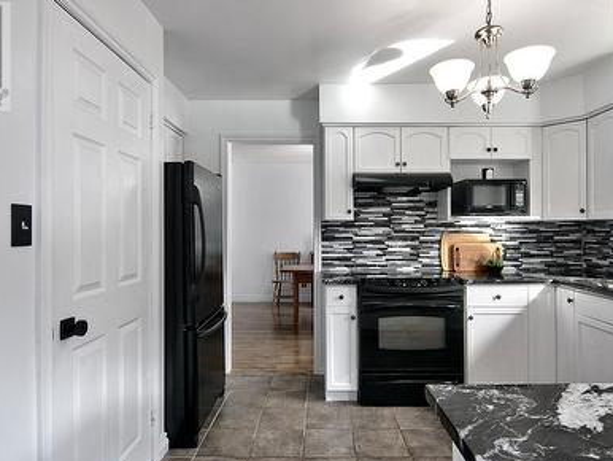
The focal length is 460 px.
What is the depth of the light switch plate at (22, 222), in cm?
131.3
